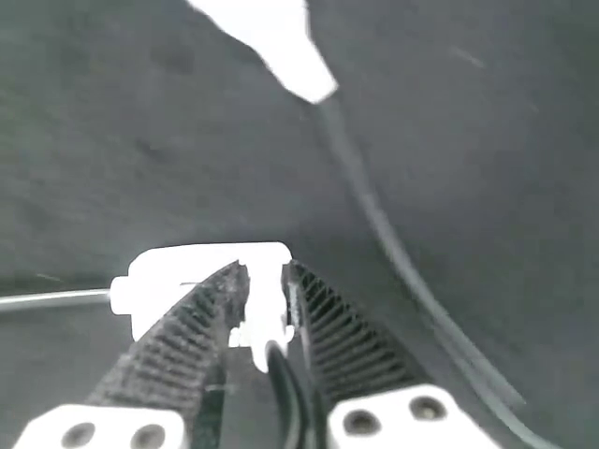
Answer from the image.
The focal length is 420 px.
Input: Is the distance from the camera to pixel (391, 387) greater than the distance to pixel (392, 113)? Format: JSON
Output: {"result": false}
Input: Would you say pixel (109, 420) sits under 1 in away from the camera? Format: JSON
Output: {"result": false}
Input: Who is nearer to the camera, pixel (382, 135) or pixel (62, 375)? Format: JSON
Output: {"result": "pixel (382, 135)"}
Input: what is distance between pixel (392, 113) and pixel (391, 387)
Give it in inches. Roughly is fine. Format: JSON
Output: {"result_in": 3}
